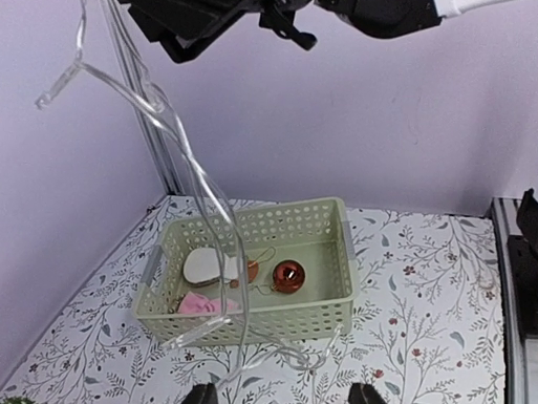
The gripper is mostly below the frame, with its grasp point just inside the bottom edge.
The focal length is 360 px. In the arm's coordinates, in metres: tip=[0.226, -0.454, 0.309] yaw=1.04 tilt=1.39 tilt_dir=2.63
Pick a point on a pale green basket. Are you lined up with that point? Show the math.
Pale green basket: at (254, 314)
Spot straight below the gripper: below the image
Gap right in the image ≈ -0.067 m
Gap up in the image ≈ 0.219 m
Image right, in the arm's axes = (cos(yaw), sin(yaw)) = (cos(1.04), sin(1.04)) = (0.506, 0.862)
Image up, in the arm's axes = (-sin(yaw), cos(yaw)) = (-0.862, 0.506)
Move = gap right × image right + gap up × image up = -0.067 × (0.506, 0.862) + 0.219 × (-0.862, 0.506) = (-0.223, 0.053) m
Goal = tip + move = (0.226, -0.454) + (-0.223, 0.053) = (0.003, -0.401) m
Length of the move = √((-0.223)² + 0.053²) = 0.229 m
Lined up (within 0.02 m)? 0.229 ≥ 0.02, so no
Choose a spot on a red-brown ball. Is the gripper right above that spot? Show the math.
Red-brown ball: at (287, 276)
Spot straight below the gripper: below the image
Gap right in the image ≈ -0.032 m
Gap up in the image ≈ 0.315 m
Image right, in the arm's axes = (cos(yaw), sin(yaw)) = (cos(1.04), sin(1.04)) = (0.506, 0.862)
Image up, in the arm's axes = (-sin(yaw), cos(yaw)) = (-0.862, 0.506)
Move = gap right × image right + gap up × image up = -0.032 × (0.506, 0.862) + 0.315 × (-0.862, 0.506) = (-0.288, 0.132) m
Goal = tip + move = (0.226, -0.454) + (-0.288, 0.132) = (-0.062, -0.322) m
Length of the move = √((-0.288)² + 0.132²) = 0.317 m
Lined up (within 0.02 m)? 0.317 ≥ 0.02, so no
